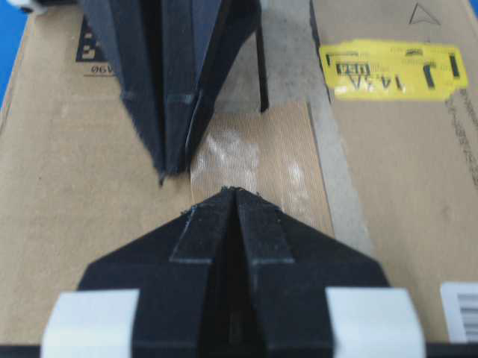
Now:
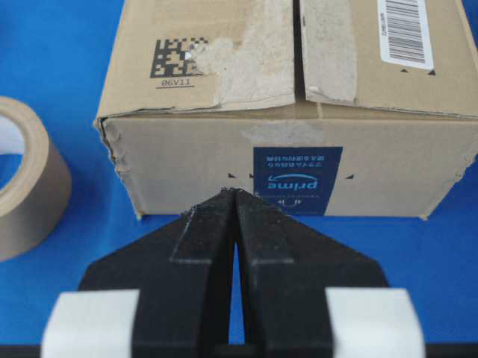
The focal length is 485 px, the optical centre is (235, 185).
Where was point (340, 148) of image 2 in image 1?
out of view
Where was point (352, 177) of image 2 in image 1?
out of view
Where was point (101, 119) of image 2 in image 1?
out of view
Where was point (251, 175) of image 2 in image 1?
out of view
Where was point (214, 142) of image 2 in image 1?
out of view
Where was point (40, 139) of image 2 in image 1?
out of view
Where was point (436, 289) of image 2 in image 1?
out of view
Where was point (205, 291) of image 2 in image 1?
on the gripper
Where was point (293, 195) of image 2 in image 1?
out of view
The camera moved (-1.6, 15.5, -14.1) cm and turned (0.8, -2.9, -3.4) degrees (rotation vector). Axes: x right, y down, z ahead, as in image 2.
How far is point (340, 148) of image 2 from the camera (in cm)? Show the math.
Same point in image 1: out of view, so can't triangulate
Estimated depth ≈ 26.7 cm
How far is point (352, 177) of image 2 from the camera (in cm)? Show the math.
Same point in image 1: out of view, so can't triangulate
Estimated depth ≈ 29.1 cm
